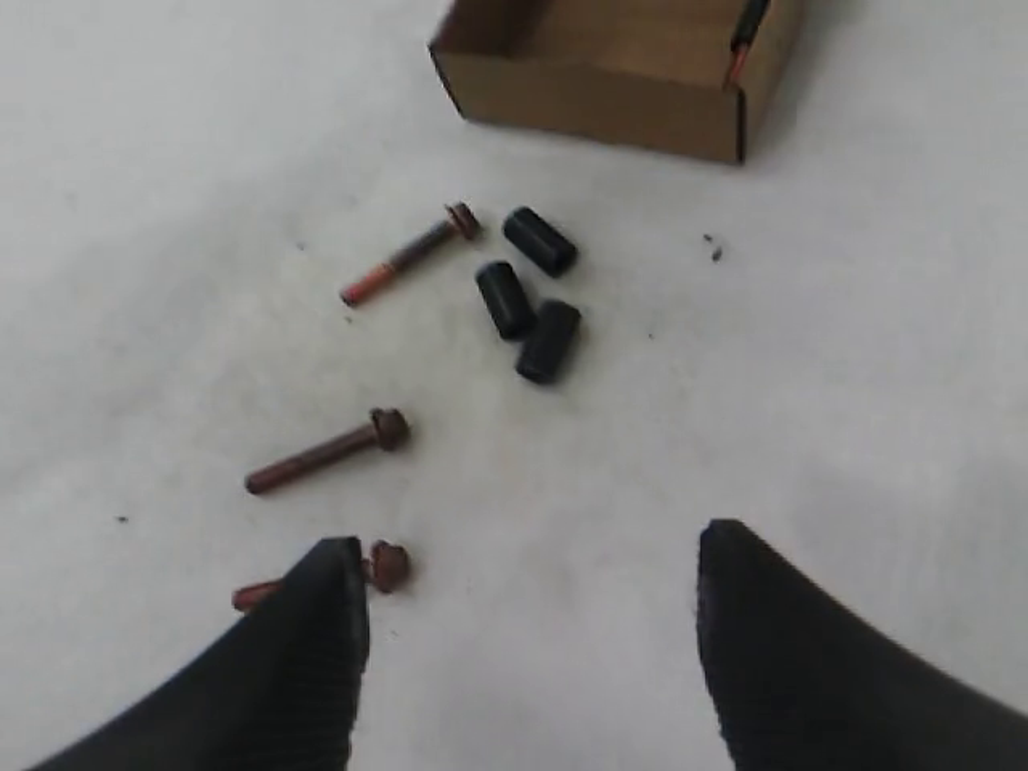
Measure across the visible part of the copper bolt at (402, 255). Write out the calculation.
Actual span ~ 7.3 cm
Edges: (342, 290), (473, 215)
Span in pixels = sqrt((473 - 342)**2 + (290 - 215)**2) = 151 px
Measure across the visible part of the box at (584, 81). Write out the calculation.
Actual span ~ 15.5 cm
Edges: (442, 81), (778, 81)
Span in pixels = 778 - 442 = 336 px
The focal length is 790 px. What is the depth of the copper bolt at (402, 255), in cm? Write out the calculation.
Depth = focal length * actual span / span in pixels = 790 * 7.3 / 151 = 38.2 cm
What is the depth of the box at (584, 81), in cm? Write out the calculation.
Depth = focal length * actual span / span in pixels = 790 * 15.5 / 336 = 36.4 cm
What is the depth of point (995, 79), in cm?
33.7
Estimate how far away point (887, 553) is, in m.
0.27
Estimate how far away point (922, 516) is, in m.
0.27
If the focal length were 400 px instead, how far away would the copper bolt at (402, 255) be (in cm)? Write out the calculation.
Depth = focal length * actual span / span in pixels = 400 * 7.3 / 151 = 19.3 cm
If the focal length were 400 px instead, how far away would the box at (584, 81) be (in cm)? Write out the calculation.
Depth = focal length * actual span / span in pixels = 400 * 15.5 / 336 = 18.5 cm
